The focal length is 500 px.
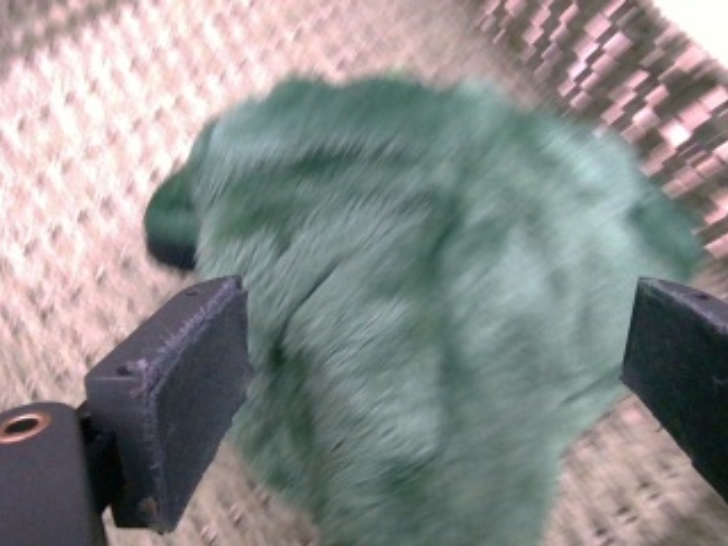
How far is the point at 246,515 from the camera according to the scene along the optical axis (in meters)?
0.170

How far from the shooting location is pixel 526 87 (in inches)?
8.16

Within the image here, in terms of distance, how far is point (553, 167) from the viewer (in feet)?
0.412

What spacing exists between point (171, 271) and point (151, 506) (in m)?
0.136

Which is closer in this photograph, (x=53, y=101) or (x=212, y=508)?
(x=212, y=508)

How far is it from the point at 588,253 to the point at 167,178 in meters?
0.158

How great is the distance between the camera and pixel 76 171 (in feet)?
0.679

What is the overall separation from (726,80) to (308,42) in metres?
0.161

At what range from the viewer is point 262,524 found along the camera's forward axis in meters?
0.169

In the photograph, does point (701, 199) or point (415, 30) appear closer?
point (701, 199)

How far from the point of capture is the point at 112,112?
214 mm

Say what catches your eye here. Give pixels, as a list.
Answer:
- green furry cloth (412, 299)

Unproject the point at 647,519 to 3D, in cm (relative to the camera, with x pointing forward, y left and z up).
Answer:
(16.2, -9.7, -8.5)

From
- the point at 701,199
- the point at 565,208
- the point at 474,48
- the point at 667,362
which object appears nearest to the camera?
the point at 667,362

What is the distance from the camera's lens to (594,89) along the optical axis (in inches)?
7.04

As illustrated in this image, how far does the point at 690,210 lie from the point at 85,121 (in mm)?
243

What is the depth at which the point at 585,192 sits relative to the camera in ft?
0.415

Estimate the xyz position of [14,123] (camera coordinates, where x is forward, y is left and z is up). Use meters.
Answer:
(0.214, 0.146, 0.062)
